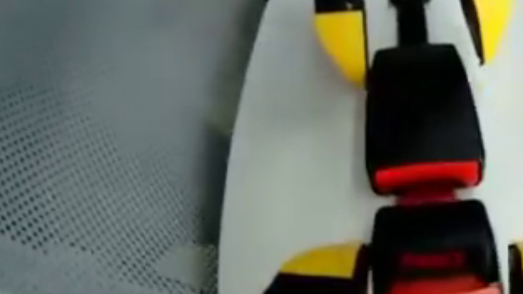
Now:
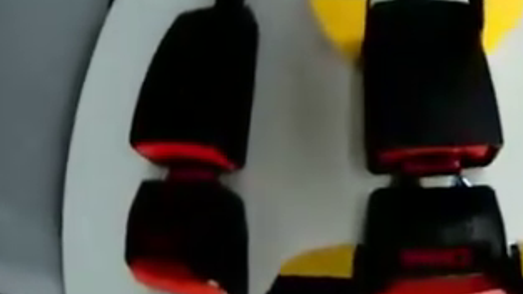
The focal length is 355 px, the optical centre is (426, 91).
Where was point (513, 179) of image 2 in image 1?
out of view
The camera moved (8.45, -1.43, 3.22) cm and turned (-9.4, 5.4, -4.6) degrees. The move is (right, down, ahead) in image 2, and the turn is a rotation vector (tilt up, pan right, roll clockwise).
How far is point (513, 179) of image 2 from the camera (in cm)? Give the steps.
Same point in image 1: out of view, so can't triangulate
Depth: about 15.0 cm
